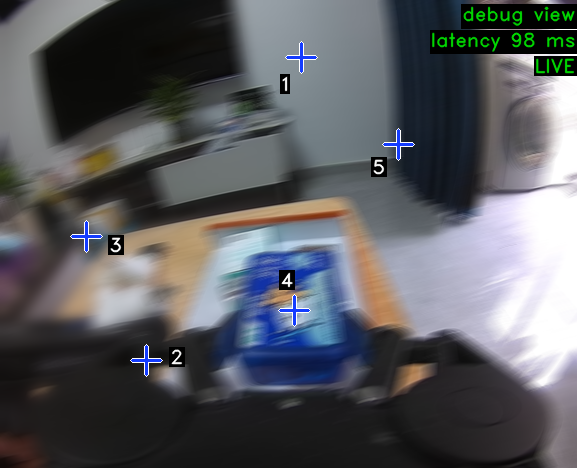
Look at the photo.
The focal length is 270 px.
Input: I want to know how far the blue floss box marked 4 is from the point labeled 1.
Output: About 61.6 inches.
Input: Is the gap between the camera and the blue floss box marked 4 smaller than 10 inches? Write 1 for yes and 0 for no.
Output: 1
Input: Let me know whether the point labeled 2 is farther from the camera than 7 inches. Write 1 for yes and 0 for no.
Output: 0
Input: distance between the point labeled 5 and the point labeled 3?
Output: About 63.0 inches.
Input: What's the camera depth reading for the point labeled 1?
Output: About 48.0 inches.
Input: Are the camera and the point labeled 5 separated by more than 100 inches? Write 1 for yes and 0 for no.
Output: 0
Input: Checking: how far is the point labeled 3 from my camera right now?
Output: About 25.8 inches.
